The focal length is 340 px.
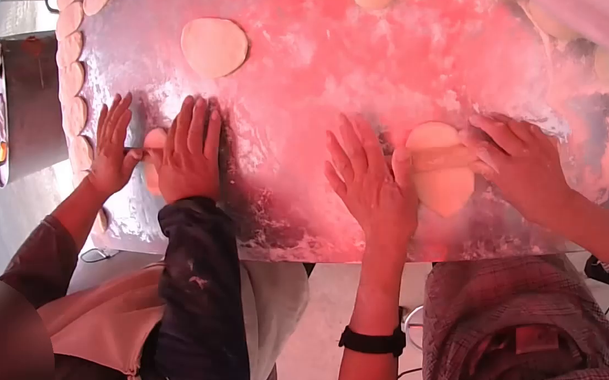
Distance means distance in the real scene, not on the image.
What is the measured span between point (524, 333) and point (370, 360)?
245 millimetres

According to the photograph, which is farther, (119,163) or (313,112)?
(119,163)

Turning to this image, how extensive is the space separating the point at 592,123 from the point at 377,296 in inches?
13.55

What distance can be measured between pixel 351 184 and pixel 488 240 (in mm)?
200

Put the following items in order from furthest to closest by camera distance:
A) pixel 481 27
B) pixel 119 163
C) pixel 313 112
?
1. pixel 119 163
2. pixel 313 112
3. pixel 481 27

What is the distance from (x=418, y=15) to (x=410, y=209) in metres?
0.237

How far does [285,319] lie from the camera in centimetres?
74.7

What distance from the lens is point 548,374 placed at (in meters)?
0.294

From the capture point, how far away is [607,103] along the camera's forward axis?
0.938 feet

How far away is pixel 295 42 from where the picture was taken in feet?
1.409

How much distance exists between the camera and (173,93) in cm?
53.7

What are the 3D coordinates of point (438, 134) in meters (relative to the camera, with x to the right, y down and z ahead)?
(0.157, -0.067, 0.376)

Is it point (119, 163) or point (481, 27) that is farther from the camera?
point (119, 163)

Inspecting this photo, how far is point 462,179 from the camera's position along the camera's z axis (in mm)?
383

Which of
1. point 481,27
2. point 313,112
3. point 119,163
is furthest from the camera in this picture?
point 119,163

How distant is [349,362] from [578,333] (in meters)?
0.326

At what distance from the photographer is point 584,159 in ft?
1.038

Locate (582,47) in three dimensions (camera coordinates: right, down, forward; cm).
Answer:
(33.1, -18.5, 28.5)

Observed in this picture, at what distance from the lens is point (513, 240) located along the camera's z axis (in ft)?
1.261

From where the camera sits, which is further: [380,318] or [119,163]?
[119,163]

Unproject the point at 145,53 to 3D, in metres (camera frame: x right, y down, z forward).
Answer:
(-0.307, -0.240, 0.538)

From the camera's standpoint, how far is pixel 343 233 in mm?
477

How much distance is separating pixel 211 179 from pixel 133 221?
312mm
